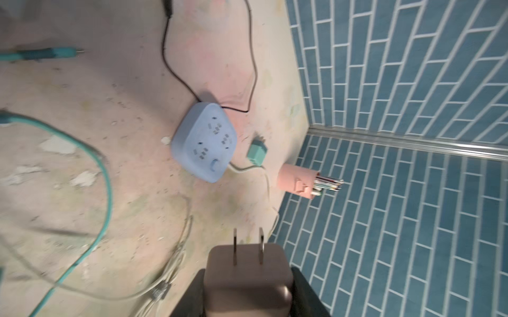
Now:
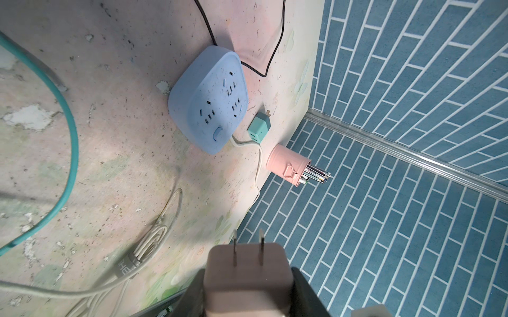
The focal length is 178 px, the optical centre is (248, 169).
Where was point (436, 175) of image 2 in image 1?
[465, 157]
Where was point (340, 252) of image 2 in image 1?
[377, 261]
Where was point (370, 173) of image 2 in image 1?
[388, 171]
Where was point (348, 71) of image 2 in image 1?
[334, 84]
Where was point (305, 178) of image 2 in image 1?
[319, 190]
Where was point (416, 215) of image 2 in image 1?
[453, 204]
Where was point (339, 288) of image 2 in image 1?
[386, 303]
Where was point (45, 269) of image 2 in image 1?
[97, 291]
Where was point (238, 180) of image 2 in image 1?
[250, 203]
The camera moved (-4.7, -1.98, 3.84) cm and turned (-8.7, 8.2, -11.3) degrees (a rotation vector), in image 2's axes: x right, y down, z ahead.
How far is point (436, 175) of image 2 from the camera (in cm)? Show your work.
Same point in image 1: (465, 157)
Lens distortion: small
Corrected for the turn = (465, 157) rotated by (8.7, -8.2, 11.3) degrees = (412, 168)
Shift in x = 412 - 436 = -24 px
Pixels from centre = 412 - 248 = 164 px
Depth = (focal length * move right - pixels from centre * move ahead) / shift = (178 * (-4.7) - 164 * 3.84) / (-24) = (-836.6 - 629.76) / (-24) = -1466.36 / (-24) = 61.1 cm
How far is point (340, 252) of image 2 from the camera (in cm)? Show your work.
Same point in image 1: (377, 261)
Lens distortion: small, but non-square pixels can throw off triangulation
Depth by eye ≈ 61.2 cm
